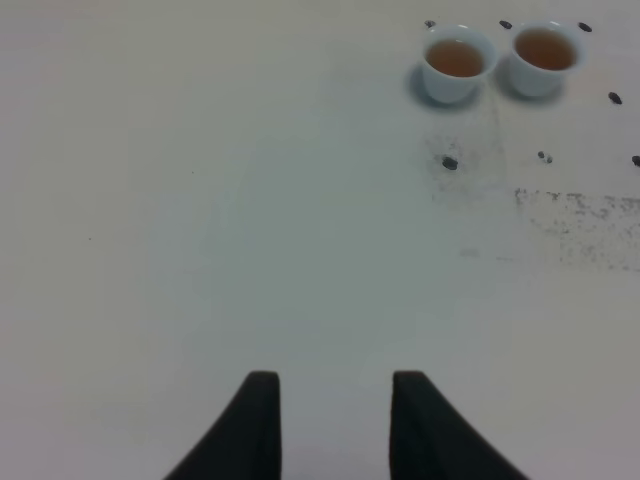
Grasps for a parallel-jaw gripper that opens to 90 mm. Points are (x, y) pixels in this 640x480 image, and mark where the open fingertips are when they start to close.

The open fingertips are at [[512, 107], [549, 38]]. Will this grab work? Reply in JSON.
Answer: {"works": true}

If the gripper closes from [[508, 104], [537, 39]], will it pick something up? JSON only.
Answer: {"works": true}

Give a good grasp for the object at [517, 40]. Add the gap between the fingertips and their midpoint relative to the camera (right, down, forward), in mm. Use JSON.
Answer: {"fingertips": [[487, 52], [584, 92]], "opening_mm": 80, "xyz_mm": [164, -134, 478]}

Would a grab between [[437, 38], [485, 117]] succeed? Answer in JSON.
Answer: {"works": true}

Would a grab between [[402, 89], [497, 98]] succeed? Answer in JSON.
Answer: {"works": true}

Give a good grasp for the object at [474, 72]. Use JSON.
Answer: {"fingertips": [[400, 63], [499, 93]]}

